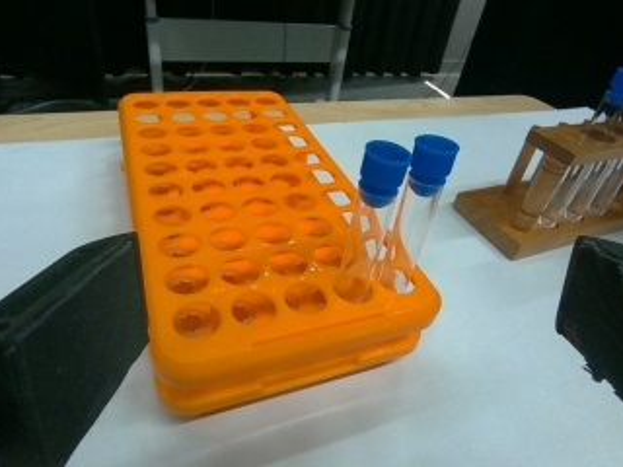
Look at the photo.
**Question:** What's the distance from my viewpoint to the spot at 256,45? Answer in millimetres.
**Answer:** I'd say 1652 millimetres.

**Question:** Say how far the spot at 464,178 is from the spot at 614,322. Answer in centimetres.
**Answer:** Best guess: 33.1 centimetres.

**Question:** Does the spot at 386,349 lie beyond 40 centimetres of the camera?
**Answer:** No

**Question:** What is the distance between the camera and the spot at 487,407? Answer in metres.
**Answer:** I'd say 0.205 metres.

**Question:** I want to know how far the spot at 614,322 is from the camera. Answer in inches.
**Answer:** That's 2.9 inches.

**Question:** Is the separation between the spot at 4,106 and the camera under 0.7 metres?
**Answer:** No

